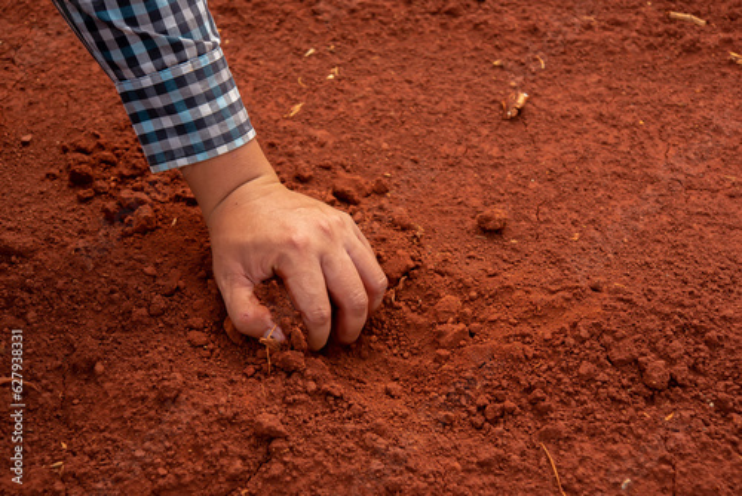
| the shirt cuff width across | 9.0 cm |
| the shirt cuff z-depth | 81.4 cm |
